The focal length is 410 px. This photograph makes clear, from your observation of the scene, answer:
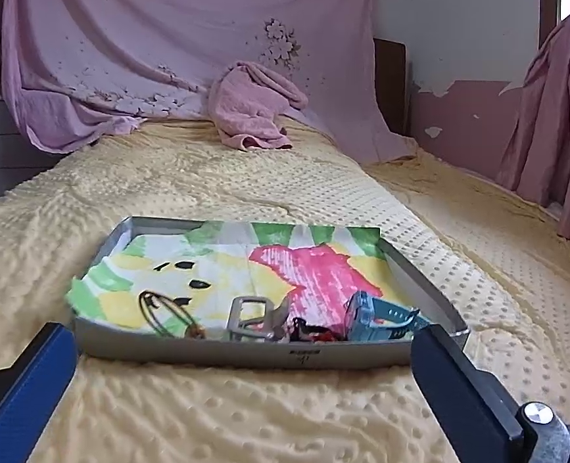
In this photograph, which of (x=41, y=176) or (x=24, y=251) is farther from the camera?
(x=41, y=176)

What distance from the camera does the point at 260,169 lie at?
966 mm

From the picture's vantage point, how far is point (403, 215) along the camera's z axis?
2.503 ft

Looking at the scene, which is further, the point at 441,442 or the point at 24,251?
the point at 24,251

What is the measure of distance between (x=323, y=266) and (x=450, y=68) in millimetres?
1476

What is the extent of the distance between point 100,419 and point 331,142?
4.308 feet

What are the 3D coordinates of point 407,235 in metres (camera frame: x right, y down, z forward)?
(0.208, 0.008, 0.665)

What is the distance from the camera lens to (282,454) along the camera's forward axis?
0.231 meters

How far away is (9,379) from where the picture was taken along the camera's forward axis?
0.072m

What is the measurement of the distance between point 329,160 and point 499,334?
817 millimetres

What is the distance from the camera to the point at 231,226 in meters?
0.524

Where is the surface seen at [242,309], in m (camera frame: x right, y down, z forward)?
(-0.036, 0.067, 0.342)

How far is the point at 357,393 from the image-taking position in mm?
299

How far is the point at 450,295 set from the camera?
1.556ft

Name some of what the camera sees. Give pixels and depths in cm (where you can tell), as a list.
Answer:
- pink towel (254, 113): 129.1 cm
- shallow grey tray (225, 354): 29.4 cm
- gold hoop (162, 312)
- blue watch (376, 318): 36.6 cm

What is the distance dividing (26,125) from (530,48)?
5.774 feet

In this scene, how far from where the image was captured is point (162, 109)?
131.6 centimetres

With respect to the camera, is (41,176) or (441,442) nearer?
(441,442)
